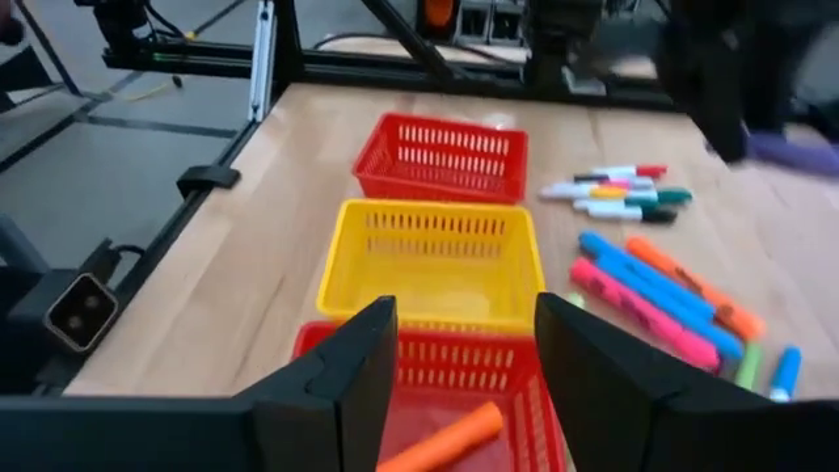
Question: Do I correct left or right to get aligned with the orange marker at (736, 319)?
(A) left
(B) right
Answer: B

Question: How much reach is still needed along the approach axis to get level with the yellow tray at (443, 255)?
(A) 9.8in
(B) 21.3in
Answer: A

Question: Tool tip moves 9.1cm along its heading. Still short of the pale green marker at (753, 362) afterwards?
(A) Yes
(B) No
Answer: A

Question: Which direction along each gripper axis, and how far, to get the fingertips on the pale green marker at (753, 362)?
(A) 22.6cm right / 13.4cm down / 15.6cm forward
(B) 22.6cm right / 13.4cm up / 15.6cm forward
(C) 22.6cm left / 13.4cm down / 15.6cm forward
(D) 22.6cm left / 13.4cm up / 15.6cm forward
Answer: A

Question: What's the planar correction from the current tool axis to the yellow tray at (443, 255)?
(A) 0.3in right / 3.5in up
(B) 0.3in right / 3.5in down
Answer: B

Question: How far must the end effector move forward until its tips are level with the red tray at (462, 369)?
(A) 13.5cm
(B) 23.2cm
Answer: A

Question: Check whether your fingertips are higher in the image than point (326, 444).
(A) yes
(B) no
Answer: A

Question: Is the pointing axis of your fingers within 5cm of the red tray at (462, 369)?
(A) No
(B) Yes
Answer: A

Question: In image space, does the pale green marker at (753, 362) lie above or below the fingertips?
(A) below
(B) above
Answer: A

